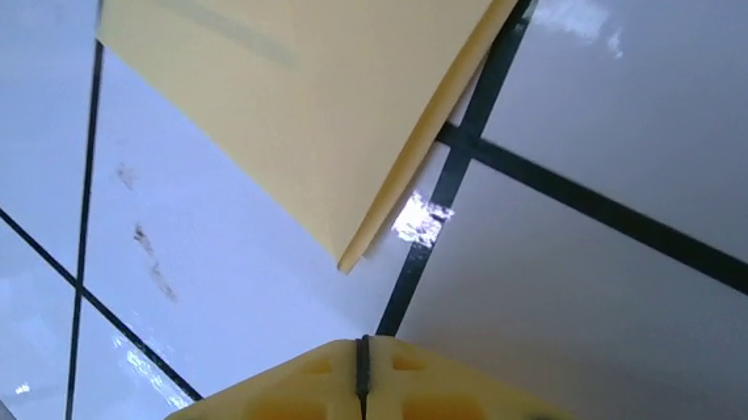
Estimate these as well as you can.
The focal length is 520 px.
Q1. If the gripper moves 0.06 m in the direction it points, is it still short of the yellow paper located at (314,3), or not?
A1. no

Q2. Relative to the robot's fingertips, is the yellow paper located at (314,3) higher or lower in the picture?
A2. higher

